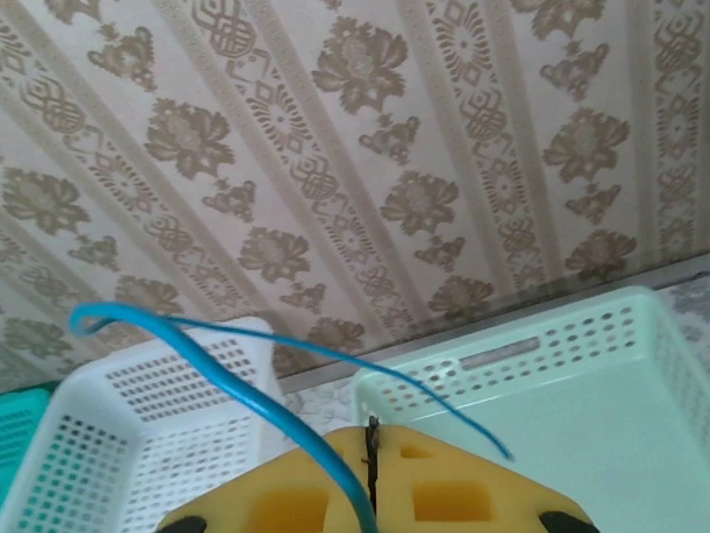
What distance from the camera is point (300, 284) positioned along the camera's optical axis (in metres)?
0.519

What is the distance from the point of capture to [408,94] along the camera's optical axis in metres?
0.382

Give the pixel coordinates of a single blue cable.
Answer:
(301,432)

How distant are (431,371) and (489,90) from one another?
0.233m

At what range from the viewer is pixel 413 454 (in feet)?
0.265

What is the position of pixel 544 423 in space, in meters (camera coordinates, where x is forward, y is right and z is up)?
(0.448, 0.160, -0.132)

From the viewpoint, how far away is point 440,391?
1.556 ft

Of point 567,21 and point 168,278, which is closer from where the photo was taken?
point 567,21

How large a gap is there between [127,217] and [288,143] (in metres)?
0.157

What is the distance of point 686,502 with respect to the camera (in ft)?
1.227

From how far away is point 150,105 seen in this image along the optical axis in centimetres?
37.9

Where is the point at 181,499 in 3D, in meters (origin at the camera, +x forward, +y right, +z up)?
(0.545, -0.175, -0.235)

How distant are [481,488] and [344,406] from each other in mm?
488

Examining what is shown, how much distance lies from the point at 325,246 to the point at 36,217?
245mm

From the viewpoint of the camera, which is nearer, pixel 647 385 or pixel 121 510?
pixel 647 385

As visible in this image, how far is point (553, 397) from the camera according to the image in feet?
1.506

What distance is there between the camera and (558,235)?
0.489m

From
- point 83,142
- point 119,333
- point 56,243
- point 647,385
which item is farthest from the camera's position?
point 119,333
